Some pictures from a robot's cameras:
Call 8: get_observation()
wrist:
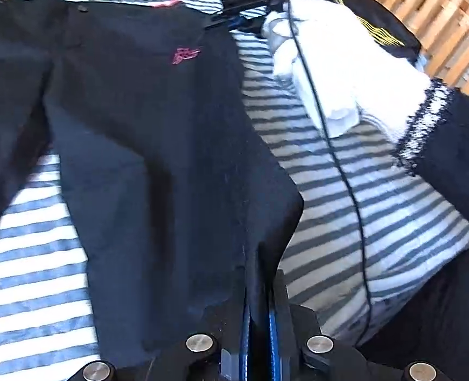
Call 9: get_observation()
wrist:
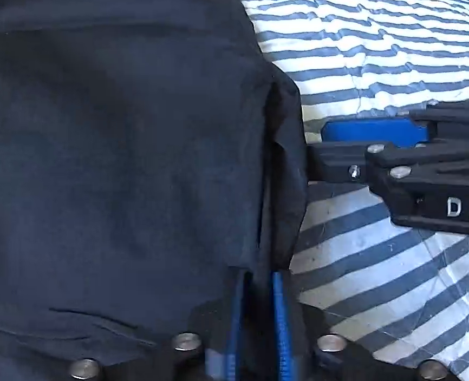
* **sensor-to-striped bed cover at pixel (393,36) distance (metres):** 0.270
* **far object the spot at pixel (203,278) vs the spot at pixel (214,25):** spot at pixel (214,25)
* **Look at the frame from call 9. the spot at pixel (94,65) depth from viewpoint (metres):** 0.181
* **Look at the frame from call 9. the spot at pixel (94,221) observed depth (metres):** 0.140
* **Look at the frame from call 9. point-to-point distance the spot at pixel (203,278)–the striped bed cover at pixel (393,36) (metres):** 0.283
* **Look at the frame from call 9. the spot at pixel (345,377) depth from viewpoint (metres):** 0.064
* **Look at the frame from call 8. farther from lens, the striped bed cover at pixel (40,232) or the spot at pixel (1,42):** spot at pixel (1,42)
